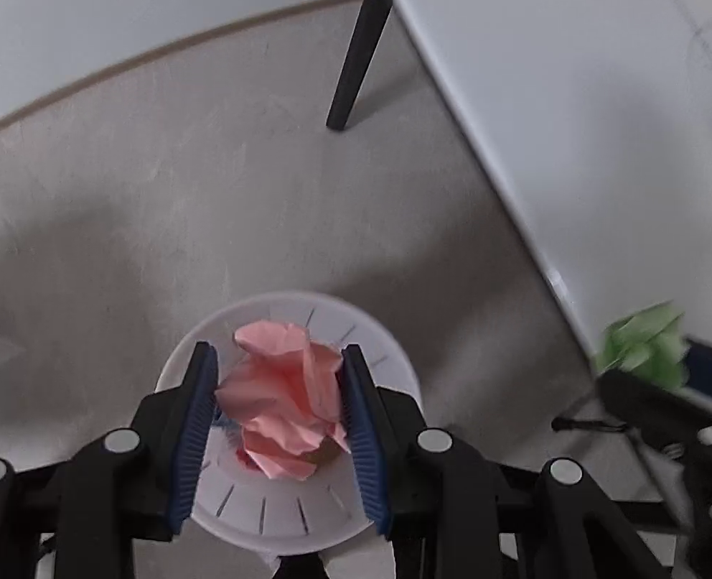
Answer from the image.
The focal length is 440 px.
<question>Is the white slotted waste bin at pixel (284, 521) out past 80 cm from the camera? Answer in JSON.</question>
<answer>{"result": false}</answer>
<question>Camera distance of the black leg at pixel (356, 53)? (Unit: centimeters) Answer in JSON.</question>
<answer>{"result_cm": 77.1}</answer>
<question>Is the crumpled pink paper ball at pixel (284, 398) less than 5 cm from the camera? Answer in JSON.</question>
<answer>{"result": false}</answer>
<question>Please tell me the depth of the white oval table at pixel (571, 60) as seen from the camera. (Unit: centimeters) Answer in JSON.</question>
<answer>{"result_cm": 26.8}</answer>
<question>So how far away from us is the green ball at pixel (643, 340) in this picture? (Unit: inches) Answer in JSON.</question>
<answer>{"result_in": 5.2}</answer>
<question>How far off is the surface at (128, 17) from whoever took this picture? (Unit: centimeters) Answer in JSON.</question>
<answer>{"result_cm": 85.1}</answer>
